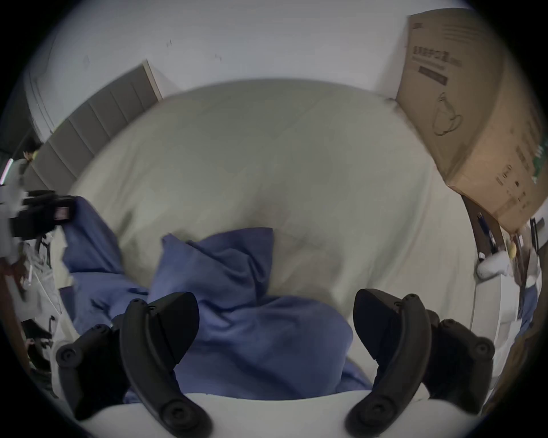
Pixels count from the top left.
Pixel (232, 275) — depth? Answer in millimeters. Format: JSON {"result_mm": 142}
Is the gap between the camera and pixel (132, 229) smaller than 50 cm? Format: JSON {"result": true}
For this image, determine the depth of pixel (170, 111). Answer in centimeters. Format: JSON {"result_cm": 51.3}
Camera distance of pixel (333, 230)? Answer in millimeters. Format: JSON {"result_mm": 185}
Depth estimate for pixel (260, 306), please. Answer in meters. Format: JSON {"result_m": 0.136}
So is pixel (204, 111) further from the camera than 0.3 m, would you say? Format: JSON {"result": true}
